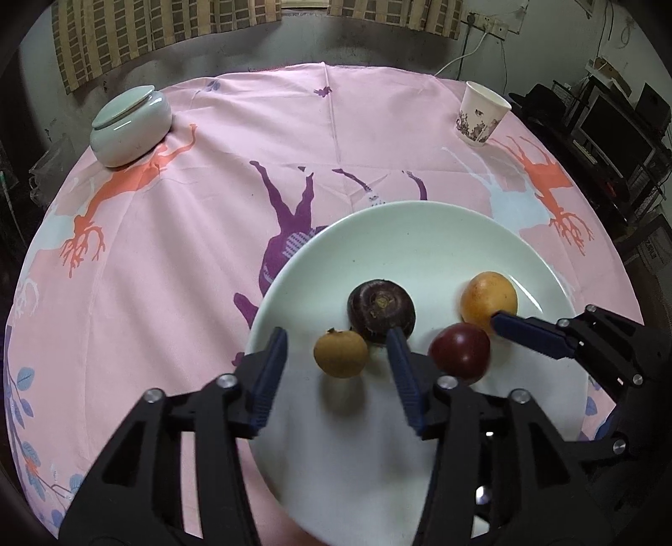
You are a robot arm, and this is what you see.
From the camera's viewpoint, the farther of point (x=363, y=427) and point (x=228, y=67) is point (x=228, y=67).
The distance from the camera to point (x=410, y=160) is 0.269 metres.
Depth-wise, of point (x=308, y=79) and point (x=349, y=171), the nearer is point (x=349, y=171).
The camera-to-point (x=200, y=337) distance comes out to 0.156 metres.
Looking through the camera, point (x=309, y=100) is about 0.325 metres away.
